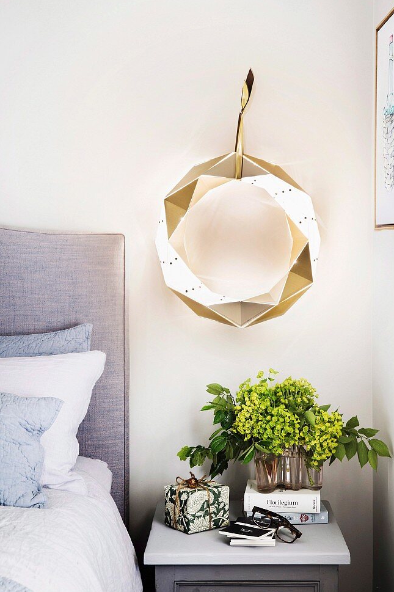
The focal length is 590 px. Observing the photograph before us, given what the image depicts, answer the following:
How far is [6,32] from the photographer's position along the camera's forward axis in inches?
86.3

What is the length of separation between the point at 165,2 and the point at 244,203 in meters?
0.80

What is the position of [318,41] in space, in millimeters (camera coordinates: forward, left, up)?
(2139, -445, 931)

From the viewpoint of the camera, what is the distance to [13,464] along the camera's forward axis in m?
1.52

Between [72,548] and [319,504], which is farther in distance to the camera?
[319,504]

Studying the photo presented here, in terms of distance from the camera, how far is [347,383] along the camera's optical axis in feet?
7.15

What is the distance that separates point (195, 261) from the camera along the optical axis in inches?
83.8

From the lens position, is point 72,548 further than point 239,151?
No

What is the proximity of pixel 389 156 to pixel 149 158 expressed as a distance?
2.88 ft

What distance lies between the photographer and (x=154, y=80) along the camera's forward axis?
2179 millimetres

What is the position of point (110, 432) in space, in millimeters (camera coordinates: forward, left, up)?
(2103, 307, -487)

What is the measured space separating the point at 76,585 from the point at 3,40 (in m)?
1.88

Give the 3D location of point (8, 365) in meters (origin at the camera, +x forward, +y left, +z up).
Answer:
(1.82, 0.58, -0.21)

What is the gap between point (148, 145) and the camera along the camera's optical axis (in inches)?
86.1

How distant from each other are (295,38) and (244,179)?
1.90ft

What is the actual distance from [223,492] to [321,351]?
0.64m

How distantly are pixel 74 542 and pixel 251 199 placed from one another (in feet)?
4.17

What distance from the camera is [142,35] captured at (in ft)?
7.14

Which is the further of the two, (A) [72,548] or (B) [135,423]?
(B) [135,423]

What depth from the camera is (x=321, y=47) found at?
2.14m

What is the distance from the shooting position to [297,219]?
204cm
